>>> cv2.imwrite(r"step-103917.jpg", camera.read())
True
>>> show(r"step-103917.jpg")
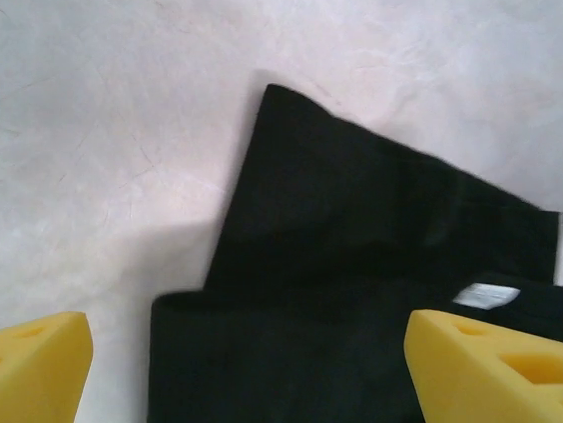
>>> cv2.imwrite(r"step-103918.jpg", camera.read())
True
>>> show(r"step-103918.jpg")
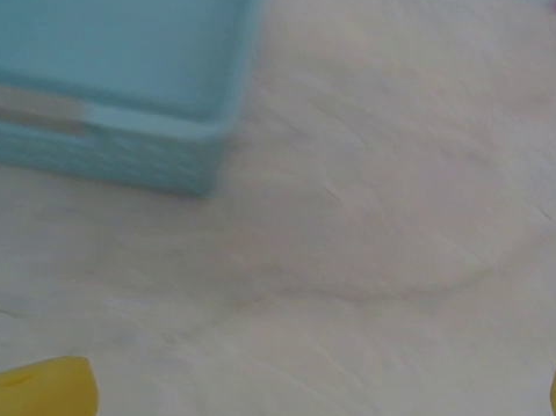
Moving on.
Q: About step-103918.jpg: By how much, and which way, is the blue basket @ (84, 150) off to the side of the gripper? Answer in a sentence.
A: The off-center distance of the blue basket @ (84, 150) from the gripper centerline is 12.2cm left.
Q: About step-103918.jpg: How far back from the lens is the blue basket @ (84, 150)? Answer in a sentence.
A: Relative to the camera, the blue basket @ (84, 150) sits at a depth of 23.4cm.
